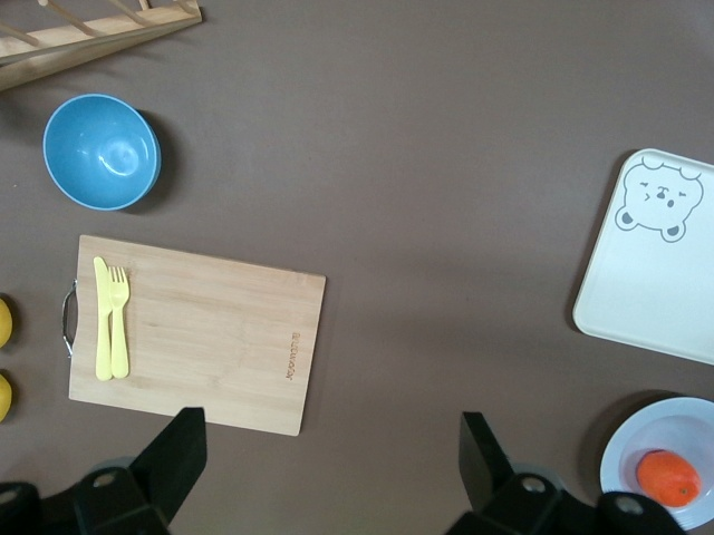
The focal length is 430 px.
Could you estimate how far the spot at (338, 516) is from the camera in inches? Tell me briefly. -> The depth of the spot at (338, 516) is 26.1 in.
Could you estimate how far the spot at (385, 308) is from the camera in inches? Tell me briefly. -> The depth of the spot at (385, 308) is 23.9 in.
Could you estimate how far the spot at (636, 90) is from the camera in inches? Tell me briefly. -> The depth of the spot at (636, 90) is 22.3 in.
